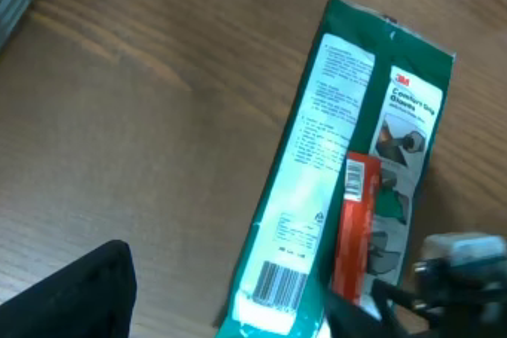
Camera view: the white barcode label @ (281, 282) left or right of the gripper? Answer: Left.
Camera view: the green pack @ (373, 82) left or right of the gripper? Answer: Right.
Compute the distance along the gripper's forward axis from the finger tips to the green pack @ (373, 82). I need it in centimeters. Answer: About 32.2 cm.
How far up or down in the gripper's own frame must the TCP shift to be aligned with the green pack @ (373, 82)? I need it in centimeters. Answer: 10.5 cm down.
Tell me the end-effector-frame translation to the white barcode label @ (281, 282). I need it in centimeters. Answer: 3.2 cm left, 21.6 cm down, 19.7 cm forward.
